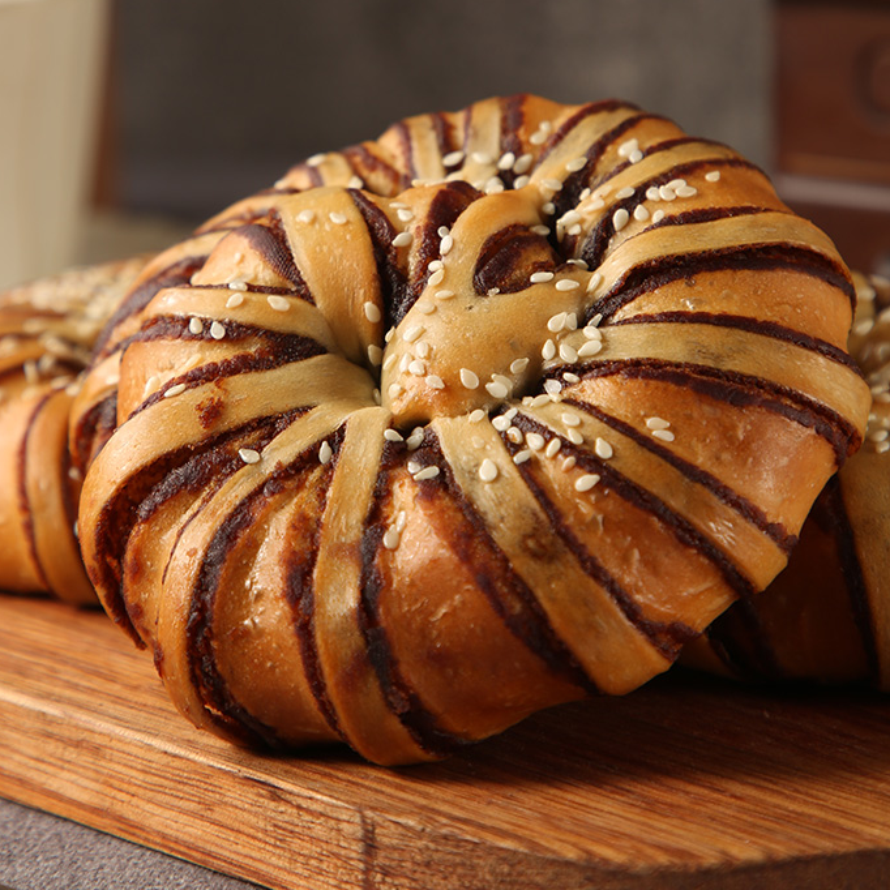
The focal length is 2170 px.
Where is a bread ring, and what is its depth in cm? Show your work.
Location: (463, 423)
Edge pixels: (92, 580), (842, 266)
Size in the image = √((842 − 92)² + (580 − 266)²) = 813 px
True size ≈ 11.5 cm
Distance = focal length × true size ÷ size in the image = 2170 × 11.5 ÷ 813 = 30.7 cm
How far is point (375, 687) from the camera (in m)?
0.297
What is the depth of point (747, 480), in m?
0.296
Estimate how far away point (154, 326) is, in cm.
32.8
